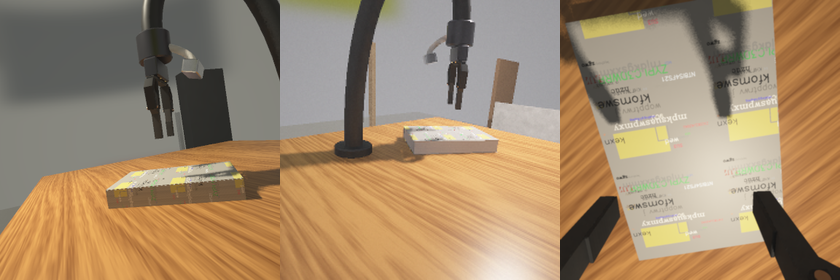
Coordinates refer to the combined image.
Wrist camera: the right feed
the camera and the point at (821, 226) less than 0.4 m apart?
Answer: yes
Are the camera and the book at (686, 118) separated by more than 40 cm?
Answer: no
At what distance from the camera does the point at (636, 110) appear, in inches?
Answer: 7.2 in
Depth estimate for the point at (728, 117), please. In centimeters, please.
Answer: 18.7 cm
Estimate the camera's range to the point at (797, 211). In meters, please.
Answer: 0.259 m
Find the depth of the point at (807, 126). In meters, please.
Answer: 0.228 m
